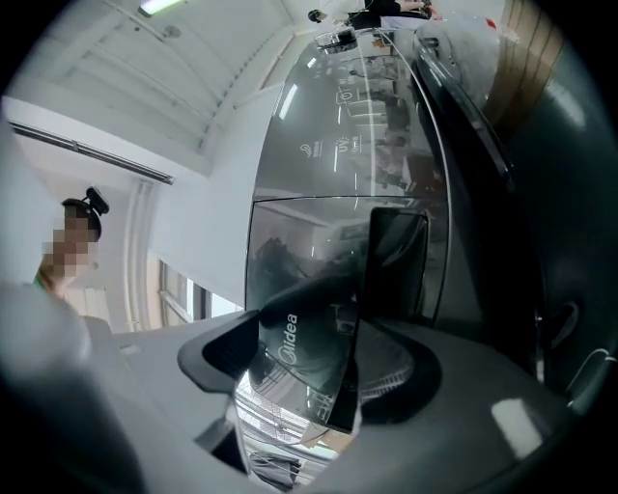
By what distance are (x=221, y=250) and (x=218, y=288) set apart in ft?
1.15

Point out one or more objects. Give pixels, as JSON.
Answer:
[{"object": "detergent drawer", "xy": [309, 328]}]

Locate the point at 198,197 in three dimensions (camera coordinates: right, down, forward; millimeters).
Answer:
(-1250, -516, 1422)

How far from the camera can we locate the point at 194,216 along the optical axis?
141.2 centimetres

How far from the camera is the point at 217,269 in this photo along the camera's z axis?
3.867 ft

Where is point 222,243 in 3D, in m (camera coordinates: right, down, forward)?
(-0.738, 0.014, 1.178)

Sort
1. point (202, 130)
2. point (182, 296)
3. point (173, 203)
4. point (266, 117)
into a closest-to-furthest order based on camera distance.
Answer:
1. point (266, 117)
2. point (202, 130)
3. point (173, 203)
4. point (182, 296)

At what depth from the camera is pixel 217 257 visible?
1.19m

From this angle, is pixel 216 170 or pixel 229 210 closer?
pixel 229 210

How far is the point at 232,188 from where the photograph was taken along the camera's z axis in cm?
119.9

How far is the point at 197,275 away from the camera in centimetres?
130.8

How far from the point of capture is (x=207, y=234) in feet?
4.19

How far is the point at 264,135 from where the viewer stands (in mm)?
1134

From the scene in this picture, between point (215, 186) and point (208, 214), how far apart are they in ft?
0.98

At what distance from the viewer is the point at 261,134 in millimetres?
1149

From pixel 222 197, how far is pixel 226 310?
1.31m

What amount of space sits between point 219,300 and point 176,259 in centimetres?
80.9

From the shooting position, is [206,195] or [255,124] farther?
[206,195]
